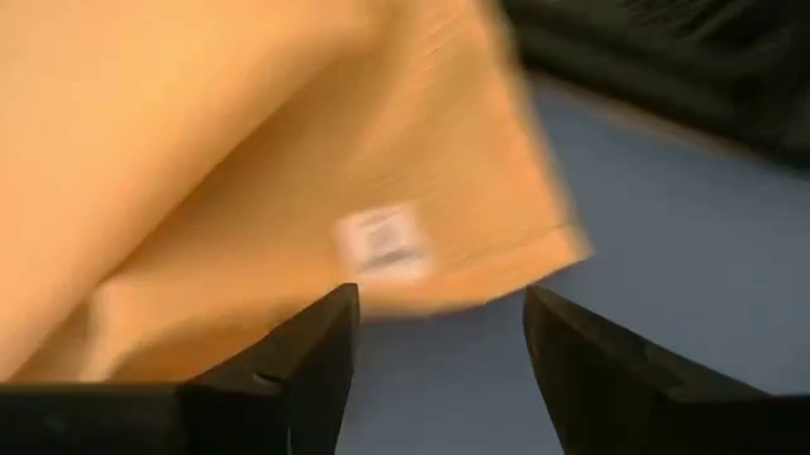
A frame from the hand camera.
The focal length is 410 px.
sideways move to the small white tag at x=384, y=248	left: 2 cm
